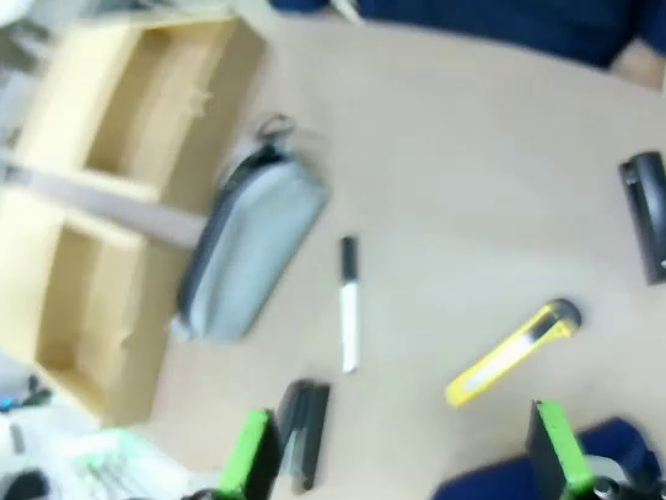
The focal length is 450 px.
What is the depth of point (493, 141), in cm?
41.8
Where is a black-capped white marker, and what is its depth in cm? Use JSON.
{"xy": [347, 304], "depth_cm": 45.0}
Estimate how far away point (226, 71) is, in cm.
44.3
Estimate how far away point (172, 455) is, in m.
0.523
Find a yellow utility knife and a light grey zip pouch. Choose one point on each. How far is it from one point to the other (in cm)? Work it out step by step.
Yellow utility knife: pixel (513, 351), depth ≈ 40.2 cm
Light grey zip pouch: pixel (250, 257), depth ≈ 43.2 cm
Offset across the image ≈ 26.7 cm
Depth offset = 43.2 − 40.2 = 3.0 cm
Total distance = √(offset across the image² + depth offset²) = √(26.7² + 3.0²) = 26.9 cm
